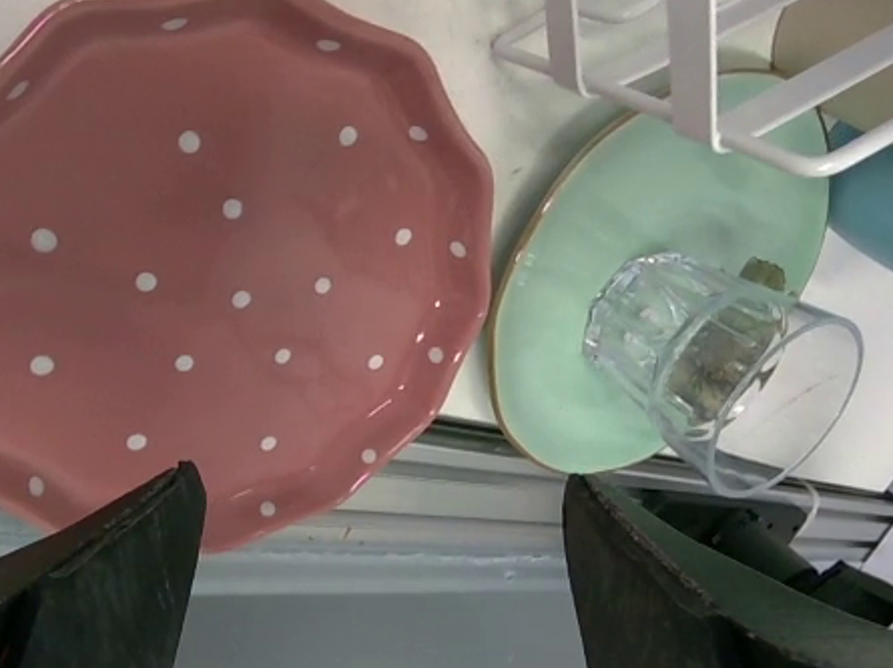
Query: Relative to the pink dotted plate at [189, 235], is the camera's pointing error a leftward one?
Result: no
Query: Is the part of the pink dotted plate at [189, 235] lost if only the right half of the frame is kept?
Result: yes
